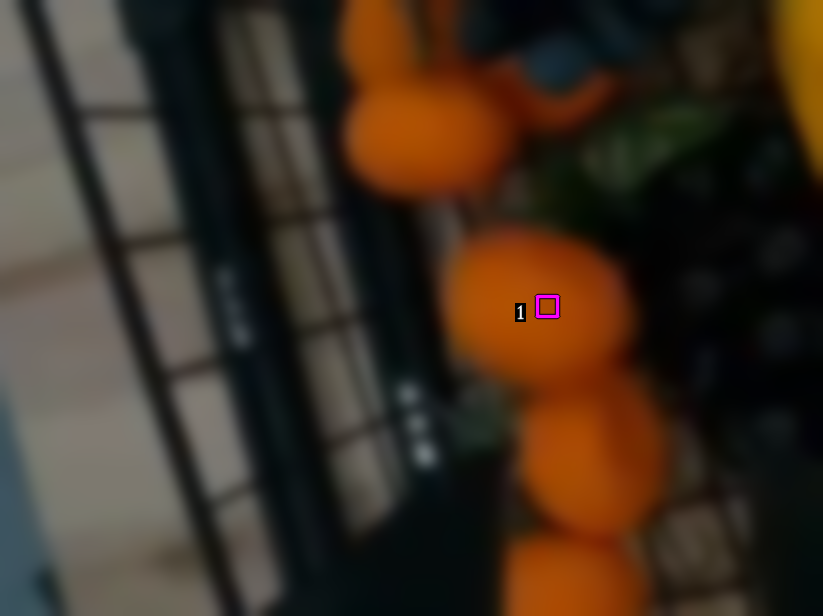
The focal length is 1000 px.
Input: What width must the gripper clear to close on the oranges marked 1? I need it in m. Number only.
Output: 0.04
